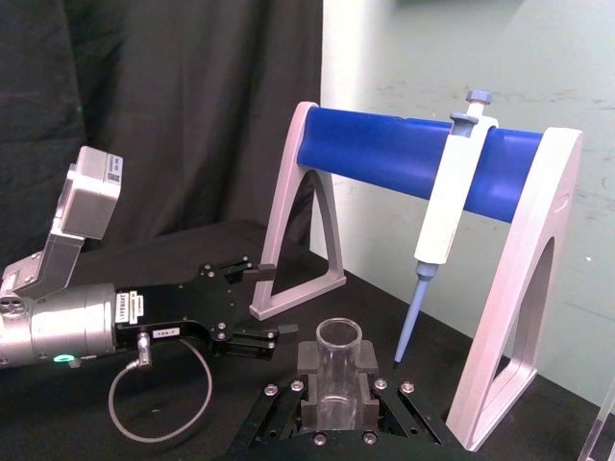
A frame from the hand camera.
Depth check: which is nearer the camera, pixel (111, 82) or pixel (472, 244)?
pixel (111, 82)
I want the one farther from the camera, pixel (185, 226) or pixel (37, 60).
pixel (185, 226)
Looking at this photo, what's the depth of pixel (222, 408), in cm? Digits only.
37.0
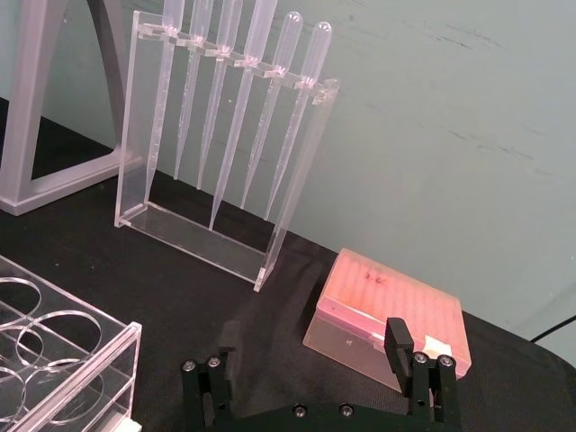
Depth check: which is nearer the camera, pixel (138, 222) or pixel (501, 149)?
pixel (138, 222)
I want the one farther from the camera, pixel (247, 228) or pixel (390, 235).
pixel (390, 235)
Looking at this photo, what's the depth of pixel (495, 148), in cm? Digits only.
60.1
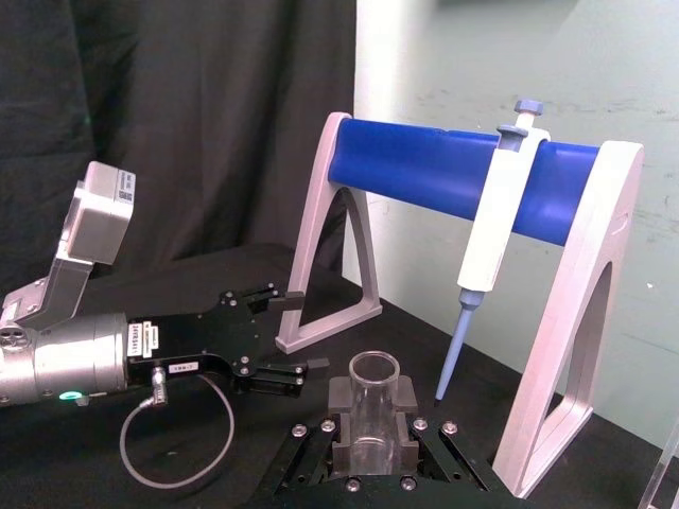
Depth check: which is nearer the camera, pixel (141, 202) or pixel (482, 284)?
pixel (482, 284)
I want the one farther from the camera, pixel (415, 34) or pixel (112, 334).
pixel (415, 34)
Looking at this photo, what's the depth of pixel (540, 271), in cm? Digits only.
73.6
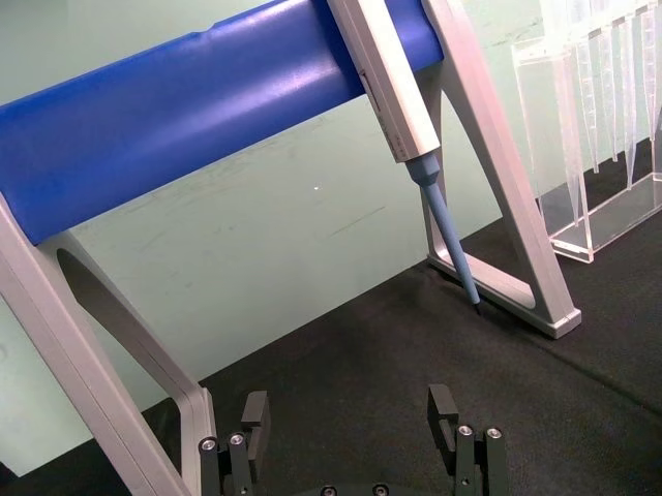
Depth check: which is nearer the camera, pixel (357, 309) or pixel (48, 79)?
pixel (357, 309)
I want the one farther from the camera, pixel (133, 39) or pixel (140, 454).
pixel (133, 39)
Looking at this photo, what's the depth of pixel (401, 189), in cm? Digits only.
76.1
